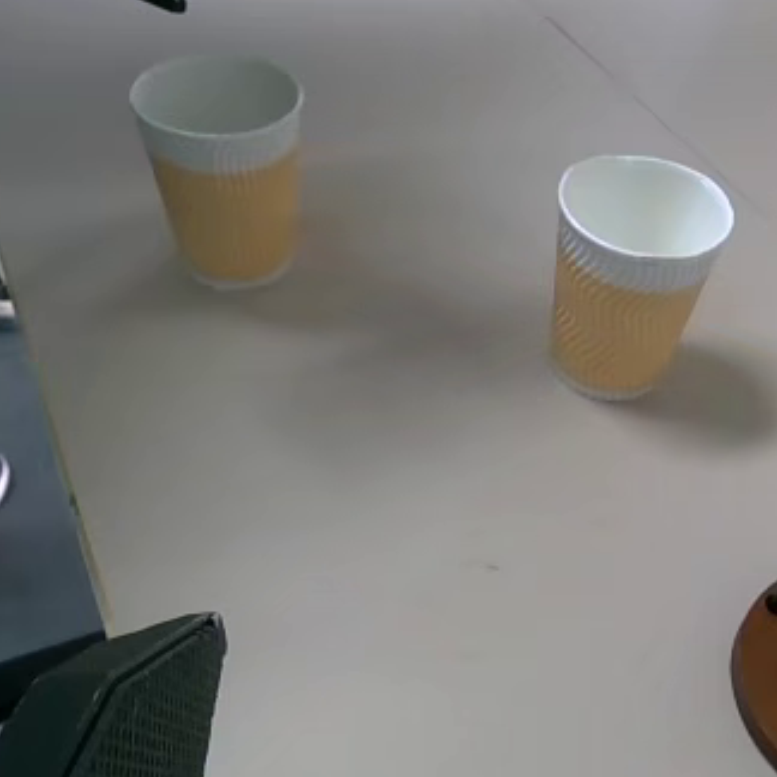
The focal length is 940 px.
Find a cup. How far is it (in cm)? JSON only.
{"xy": [207, 157], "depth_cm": 38.9}
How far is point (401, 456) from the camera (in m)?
0.388
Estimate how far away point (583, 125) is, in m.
0.568
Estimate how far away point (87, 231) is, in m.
0.460
